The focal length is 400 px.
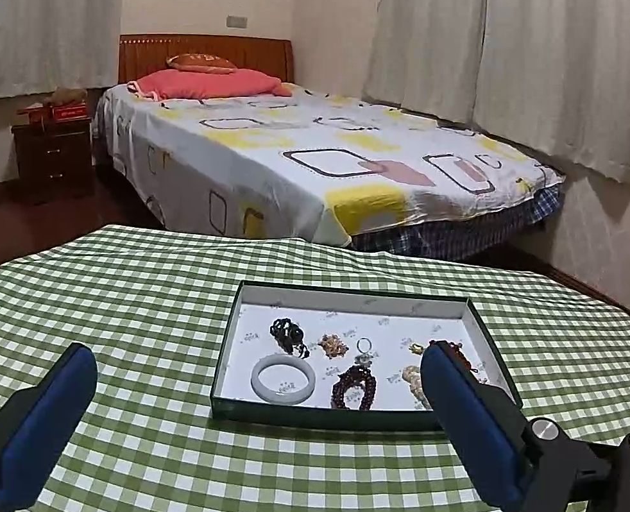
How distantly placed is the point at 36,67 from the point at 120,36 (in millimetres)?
550

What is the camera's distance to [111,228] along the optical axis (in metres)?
0.721

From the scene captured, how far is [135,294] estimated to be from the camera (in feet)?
1.673

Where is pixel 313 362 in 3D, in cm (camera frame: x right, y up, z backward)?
(0.0, -12.3, -44.7)

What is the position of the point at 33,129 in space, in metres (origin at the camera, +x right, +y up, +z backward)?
(-1.465, 0.660, -1.614)

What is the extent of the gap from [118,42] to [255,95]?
930 millimetres

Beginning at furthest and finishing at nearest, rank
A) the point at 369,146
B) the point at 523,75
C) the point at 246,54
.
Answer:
the point at 246,54 → the point at 523,75 → the point at 369,146

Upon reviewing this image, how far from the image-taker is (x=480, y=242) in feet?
4.000

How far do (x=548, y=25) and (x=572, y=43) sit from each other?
0.138 metres

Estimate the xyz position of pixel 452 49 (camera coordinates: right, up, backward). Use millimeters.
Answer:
(742, 1035, -1752)

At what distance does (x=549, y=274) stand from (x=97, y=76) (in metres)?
2.732

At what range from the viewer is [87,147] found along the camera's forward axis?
1.877 meters

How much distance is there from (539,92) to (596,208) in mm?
585

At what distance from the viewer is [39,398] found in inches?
2.92

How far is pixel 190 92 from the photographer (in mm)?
1946

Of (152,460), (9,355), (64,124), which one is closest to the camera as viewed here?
(152,460)

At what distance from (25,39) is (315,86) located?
6.696ft

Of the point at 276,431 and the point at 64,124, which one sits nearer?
the point at 276,431

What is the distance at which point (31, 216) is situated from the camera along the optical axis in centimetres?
168.3

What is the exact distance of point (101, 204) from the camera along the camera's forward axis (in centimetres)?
191.9

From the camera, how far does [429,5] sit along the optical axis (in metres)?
1.753

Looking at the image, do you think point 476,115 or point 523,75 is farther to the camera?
point 476,115

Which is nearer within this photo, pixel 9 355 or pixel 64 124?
pixel 9 355
